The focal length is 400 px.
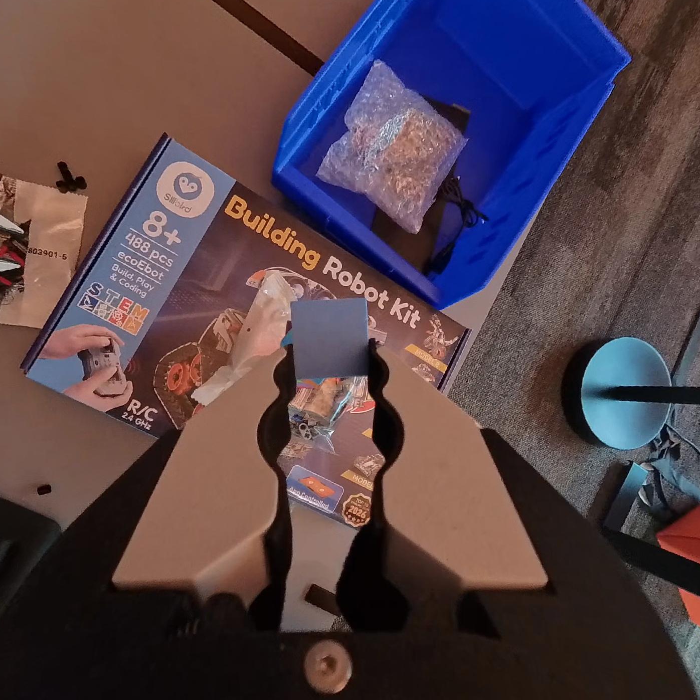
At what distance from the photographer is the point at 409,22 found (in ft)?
1.56

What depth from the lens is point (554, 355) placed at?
1379 mm

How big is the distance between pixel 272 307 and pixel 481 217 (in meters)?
0.26

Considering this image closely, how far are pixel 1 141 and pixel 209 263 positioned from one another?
0.21 m

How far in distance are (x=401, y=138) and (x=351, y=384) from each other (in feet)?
0.80

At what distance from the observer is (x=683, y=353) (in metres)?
1.53

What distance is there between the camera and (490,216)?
17.57 inches

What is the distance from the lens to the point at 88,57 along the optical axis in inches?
15.07

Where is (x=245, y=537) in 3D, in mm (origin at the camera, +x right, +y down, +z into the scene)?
(-18, 32, 65)

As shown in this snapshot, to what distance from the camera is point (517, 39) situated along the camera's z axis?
46.3cm

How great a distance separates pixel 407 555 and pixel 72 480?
0.39 meters

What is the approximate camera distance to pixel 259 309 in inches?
12.74

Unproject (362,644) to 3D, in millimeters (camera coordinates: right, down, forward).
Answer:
(1, 38, 48)

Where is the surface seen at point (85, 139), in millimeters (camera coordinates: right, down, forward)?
(-242, -188, 376)

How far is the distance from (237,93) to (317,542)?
18.13 inches

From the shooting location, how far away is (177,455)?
0.08m

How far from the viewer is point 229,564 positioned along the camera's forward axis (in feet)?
0.20
